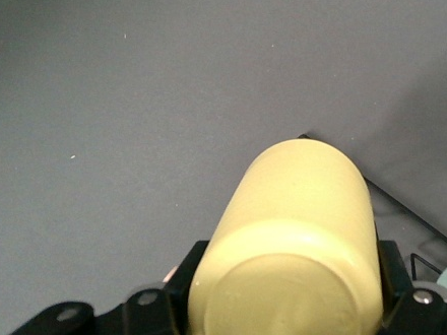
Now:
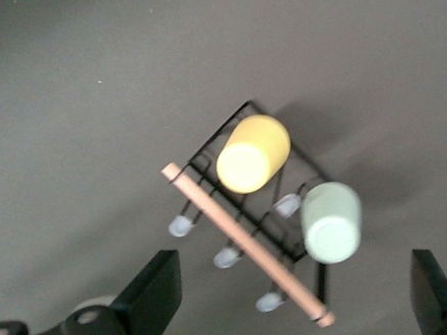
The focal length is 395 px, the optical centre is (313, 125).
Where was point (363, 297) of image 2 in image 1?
out of view
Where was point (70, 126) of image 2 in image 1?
[45, 231]
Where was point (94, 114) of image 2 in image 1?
[75, 206]
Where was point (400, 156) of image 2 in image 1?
out of view
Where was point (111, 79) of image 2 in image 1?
[89, 150]
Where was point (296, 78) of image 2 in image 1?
[359, 86]
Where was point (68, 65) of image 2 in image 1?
[28, 143]
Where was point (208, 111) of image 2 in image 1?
[236, 166]
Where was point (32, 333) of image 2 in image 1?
on the gripper
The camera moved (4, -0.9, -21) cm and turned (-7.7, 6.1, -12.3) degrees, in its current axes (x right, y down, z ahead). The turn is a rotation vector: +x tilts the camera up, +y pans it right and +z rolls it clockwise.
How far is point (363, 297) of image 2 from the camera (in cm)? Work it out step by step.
Same point in image 1: out of view, so can't triangulate
Depth by eye ≈ 63.3 cm
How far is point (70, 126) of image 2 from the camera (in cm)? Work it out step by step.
Same point in image 1: (45, 231)
Lens distortion: small
Corrected for the turn = (45, 231) rotated by (7.7, -6.1, 12.3) degrees = (-28, 115)
Disparity in x = -28 - 70 = -98 px
Pixels from centre = -28 - 313 = -341 px
Depth = (focal length × move right - pixels from centre × move ahead) / disparity = (395 × 4 - (-341) × (-21)) / (-98) = (1580 - 7161) / (-98) = -5581 / (-98) = 56.9 cm
